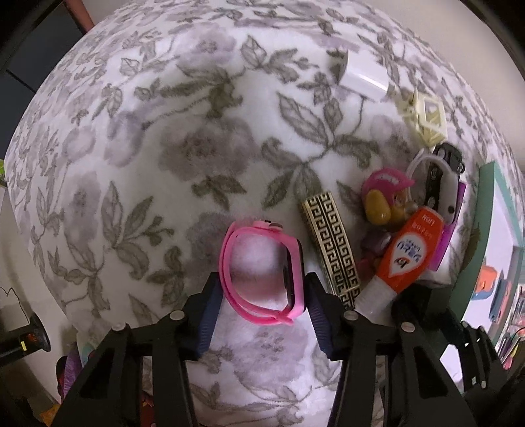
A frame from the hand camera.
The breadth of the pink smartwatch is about 49 mm.
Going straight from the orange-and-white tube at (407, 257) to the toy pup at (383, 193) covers 41 mm.
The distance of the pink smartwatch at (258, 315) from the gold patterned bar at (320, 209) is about 78 mm.
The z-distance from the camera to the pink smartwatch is 124 mm.
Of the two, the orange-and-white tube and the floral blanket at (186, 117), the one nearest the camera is the orange-and-white tube.
